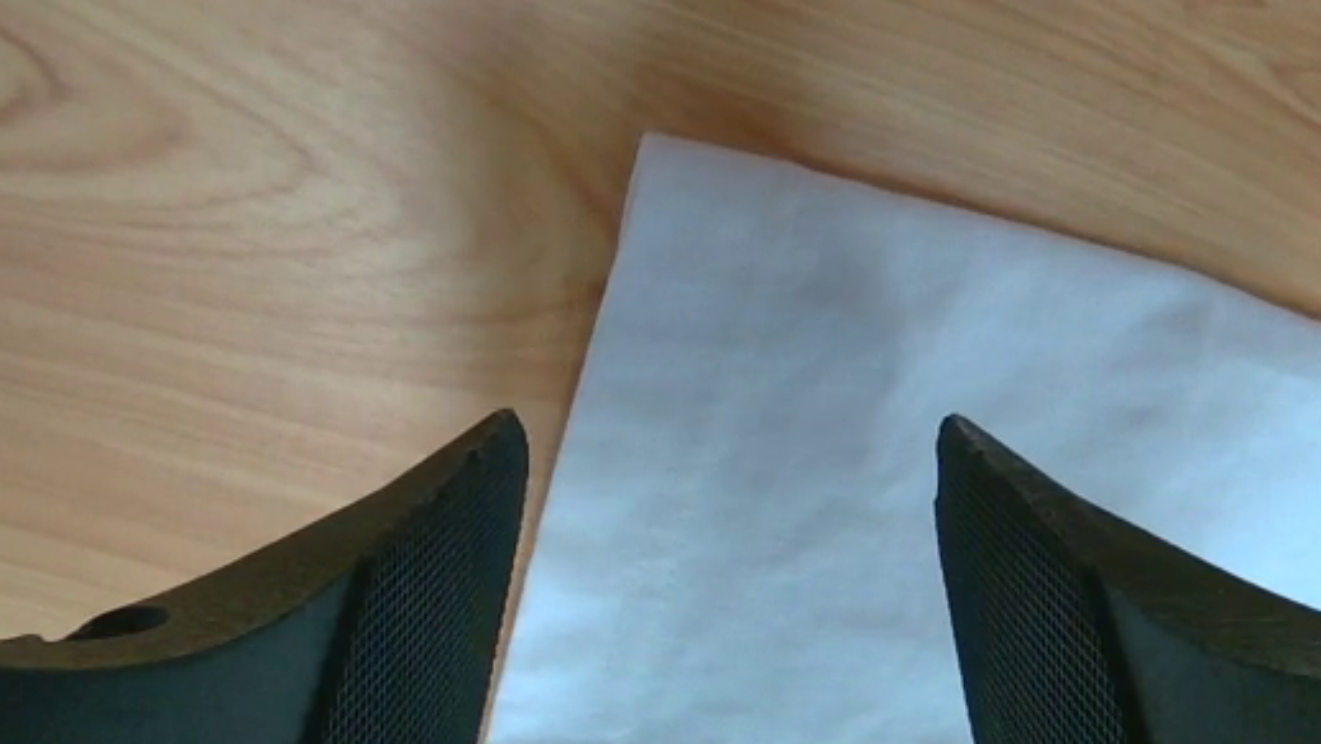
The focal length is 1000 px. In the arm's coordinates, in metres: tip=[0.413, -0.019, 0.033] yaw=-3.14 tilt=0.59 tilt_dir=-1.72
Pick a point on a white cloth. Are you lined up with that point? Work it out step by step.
White cloth: at (732, 722)
Going straight down, the gripper lands at: (716, 401)
Error right in the image: about 0.003 m
Error up in the image: about -0.067 m
Image right, in the arm's axes = (cos(yaw), sin(yaw)) = (cos(-3.14), sin(-3.14)) = (-1.000, -0.002)
Image up, in the arm's axes = (-sin(yaw), cos(yaw)) = (0.002, -1.000)
Move = error right * image right + error up * image up = 0.003 * (-1.000, -0.002) + (-0.067) * (0.002, -1.000) = (-0.003, 0.067) m
Target = tip + move = (0.413, -0.019) + (-0.003, 0.067) = (0.410, 0.048) m
Distance to move = sqrt((-0.003)^2 + 0.067^2) = 0.067 m
Lined up (within 0.02 m)? 0.067 >= 0.02, so no
